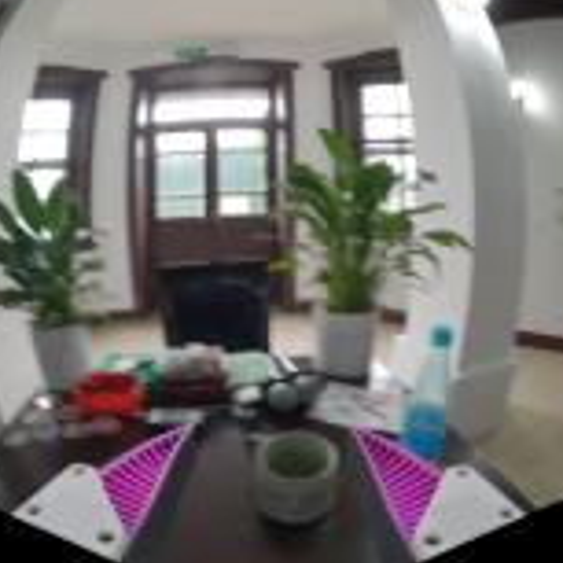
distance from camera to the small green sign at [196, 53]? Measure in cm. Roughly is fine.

approximately 292 cm

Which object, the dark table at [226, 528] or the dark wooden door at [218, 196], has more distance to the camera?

the dark wooden door

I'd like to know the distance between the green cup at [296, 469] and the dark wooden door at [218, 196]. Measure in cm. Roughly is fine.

approximately 372 cm

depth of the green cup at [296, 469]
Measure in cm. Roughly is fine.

approximately 38 cm

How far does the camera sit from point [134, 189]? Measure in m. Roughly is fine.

approximately 3.23 m

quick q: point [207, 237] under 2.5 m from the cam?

no

